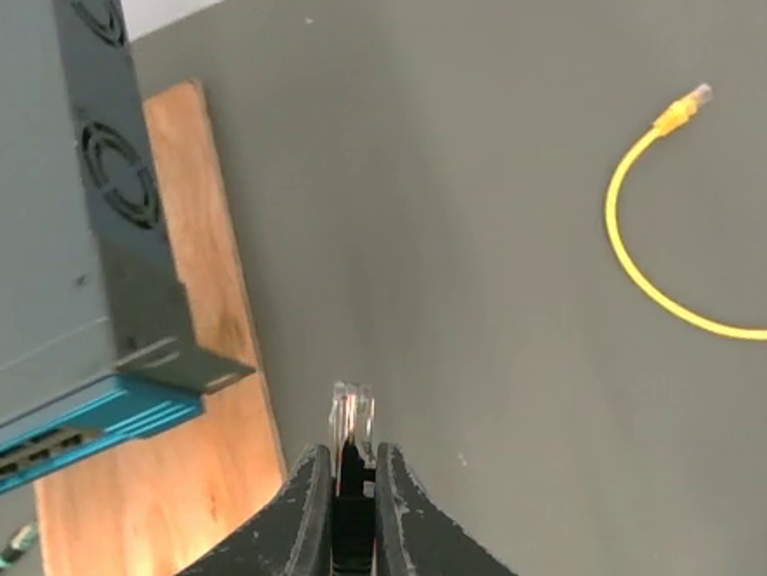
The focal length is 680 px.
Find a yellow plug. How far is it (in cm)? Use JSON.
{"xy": [684, 107], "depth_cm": 46.4}
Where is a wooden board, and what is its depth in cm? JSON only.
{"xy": [133, 514], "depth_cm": 53.4}
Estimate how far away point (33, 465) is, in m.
0.223
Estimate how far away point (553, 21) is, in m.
0.517
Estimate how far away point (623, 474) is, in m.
0.438
